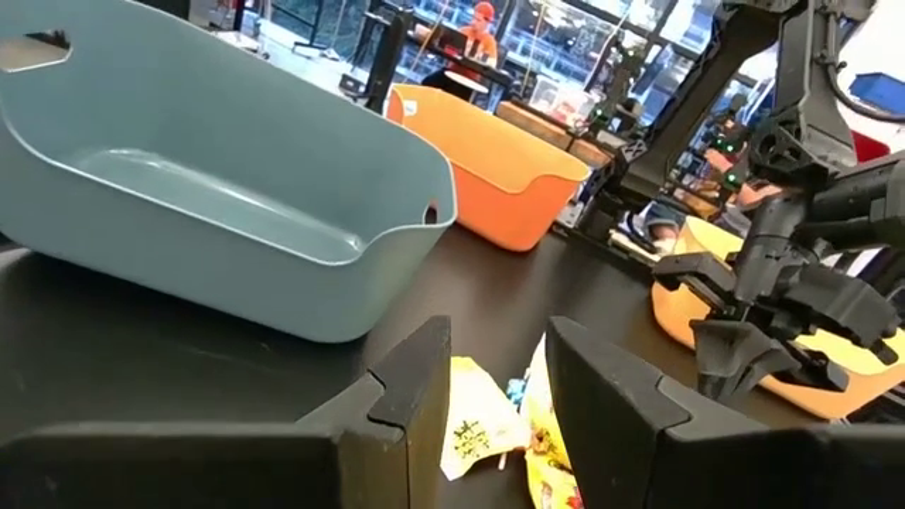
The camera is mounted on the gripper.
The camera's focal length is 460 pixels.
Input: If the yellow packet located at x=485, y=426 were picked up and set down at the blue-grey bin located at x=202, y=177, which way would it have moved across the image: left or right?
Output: left
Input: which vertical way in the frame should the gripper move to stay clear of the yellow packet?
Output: up
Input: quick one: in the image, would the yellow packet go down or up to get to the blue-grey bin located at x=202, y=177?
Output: up
